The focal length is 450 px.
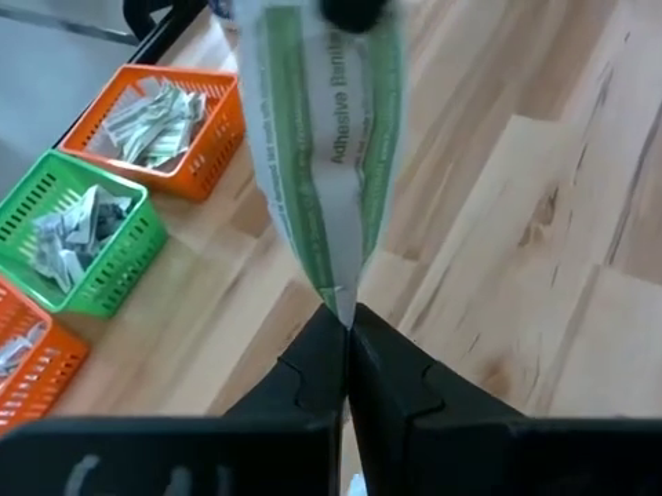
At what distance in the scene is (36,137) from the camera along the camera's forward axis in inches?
86.68

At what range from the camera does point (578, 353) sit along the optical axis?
0.257 metres

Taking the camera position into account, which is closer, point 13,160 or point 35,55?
point 13,160

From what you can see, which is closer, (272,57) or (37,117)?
(272,57)

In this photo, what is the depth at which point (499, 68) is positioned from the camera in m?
0.378

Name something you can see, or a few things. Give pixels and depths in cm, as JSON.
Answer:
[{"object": "green-and-white strip packet", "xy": [324, 152], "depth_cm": 8.9}]

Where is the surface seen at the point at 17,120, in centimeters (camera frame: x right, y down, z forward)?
(-171.8, -69.9, 233.6)

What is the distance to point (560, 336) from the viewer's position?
264mm

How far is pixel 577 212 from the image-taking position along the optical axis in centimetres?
29.9

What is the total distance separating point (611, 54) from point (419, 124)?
0.499ft

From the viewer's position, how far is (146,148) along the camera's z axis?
1.255 feet

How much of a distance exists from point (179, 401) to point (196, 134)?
21.6cm

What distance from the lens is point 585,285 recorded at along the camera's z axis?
27.5cm

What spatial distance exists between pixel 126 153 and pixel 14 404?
22.2 cm

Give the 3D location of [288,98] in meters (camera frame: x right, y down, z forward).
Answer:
(-0.008, -0.029, 0.085)

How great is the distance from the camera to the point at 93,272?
0.318 m

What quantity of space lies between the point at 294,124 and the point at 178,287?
11.77 inches

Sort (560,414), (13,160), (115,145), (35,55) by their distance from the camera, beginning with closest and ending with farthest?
(560,414)
(115,145)
(13,160)
(35,55)
